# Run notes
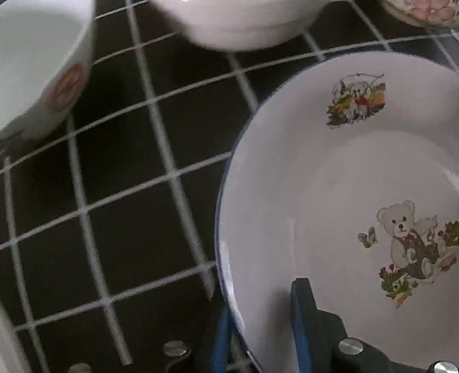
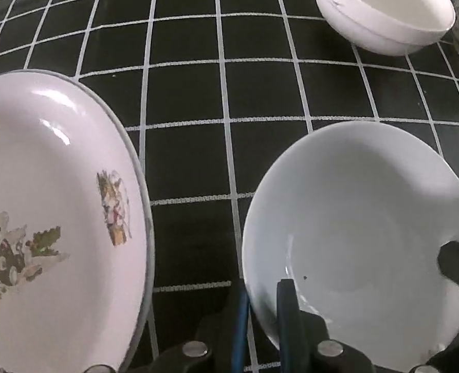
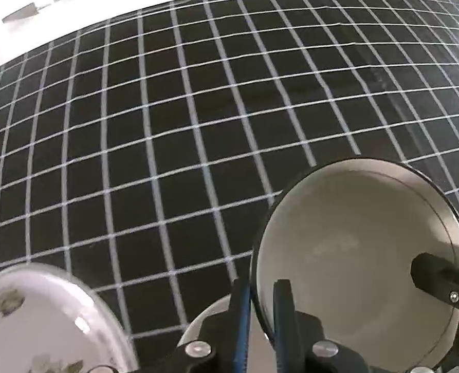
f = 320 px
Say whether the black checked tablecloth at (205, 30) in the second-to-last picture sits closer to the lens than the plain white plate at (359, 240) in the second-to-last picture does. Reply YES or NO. NO.
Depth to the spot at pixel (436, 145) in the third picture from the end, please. ~148 millimeters.
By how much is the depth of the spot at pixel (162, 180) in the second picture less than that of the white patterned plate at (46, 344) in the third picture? 43 millimeters.
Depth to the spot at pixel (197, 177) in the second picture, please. ~178 millimeters.
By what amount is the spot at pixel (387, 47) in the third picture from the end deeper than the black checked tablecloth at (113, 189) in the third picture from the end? ~24 millimeters.
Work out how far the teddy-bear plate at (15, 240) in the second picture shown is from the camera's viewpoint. ~141 millimeters.
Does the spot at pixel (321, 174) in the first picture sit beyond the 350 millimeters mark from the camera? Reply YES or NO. NO.
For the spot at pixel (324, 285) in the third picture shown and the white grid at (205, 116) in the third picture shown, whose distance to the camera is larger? The white grid at (205, 116) in the third picture shown.
